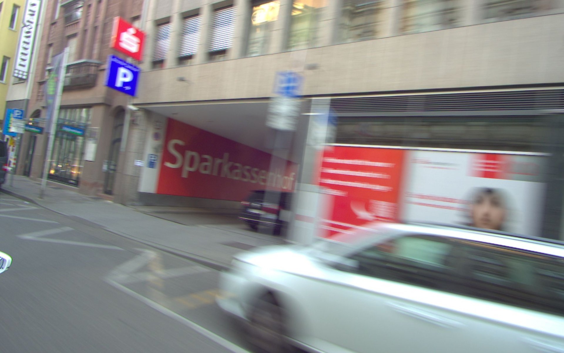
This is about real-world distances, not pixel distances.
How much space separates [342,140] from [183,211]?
26.6 ft

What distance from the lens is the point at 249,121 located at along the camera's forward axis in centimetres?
1164

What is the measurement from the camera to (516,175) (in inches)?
224

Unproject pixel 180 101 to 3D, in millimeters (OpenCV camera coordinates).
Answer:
(-3869, -3010, 10902)

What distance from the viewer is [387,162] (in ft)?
22.8

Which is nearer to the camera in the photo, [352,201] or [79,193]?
[352,201]

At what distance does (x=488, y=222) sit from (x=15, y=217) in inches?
436

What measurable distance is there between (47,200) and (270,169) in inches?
511

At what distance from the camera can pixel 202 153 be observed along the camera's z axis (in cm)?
1542

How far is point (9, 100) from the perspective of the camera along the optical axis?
20.6 meters

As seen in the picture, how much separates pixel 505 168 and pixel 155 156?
12.6m

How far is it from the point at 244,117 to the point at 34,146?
15.9 metres

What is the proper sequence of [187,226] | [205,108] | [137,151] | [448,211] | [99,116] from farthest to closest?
[99,116], [137,151], [205,108], [187,226], [448,211]

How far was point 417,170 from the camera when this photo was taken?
6.59 metres

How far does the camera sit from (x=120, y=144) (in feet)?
43.8

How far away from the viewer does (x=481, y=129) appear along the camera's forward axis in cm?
701

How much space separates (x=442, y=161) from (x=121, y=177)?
12201mm

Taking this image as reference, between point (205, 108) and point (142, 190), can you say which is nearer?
point (205, 108)

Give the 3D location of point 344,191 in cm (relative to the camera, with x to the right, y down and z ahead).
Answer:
(157, 16, 741)

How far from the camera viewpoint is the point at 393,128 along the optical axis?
26.9 feet

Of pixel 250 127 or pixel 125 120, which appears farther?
pixel 125 120

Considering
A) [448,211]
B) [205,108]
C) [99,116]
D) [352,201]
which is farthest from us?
[99,116]

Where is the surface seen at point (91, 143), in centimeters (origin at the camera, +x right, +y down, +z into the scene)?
(-898, -183, 1354)
